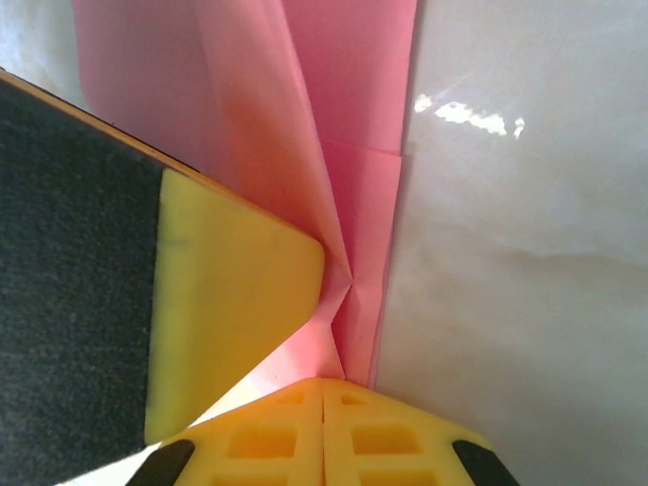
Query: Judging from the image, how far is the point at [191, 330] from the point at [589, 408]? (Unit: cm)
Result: roughly 6.1 cm
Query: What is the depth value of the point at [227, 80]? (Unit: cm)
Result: roughly 8.1 cm
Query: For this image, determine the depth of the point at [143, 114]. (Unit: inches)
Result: roughly 3.9 in
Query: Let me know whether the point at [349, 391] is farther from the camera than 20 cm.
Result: no
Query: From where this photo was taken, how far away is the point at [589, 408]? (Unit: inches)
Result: roughly 2.4 in
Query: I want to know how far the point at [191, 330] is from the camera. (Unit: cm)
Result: roughly 4.9 cm
